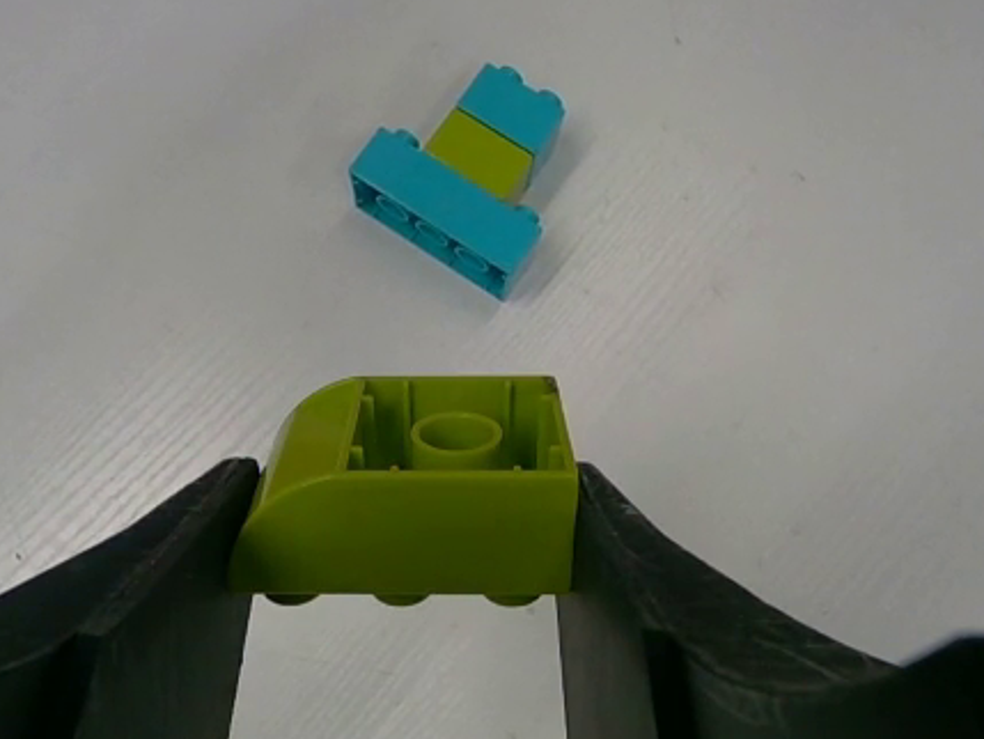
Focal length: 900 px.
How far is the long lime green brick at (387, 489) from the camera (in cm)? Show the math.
Physical size ~ 4.2 cm
Opposite edges: (258, 489), (576, 489)
Apparent size = 576 - 258 = 318 px
Depth = focal length * physical size / apparent size = 900 * 4.2 / 318 = 11.9 cm
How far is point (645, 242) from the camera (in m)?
0.318
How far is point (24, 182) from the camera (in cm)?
32.0
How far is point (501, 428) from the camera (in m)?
0.131
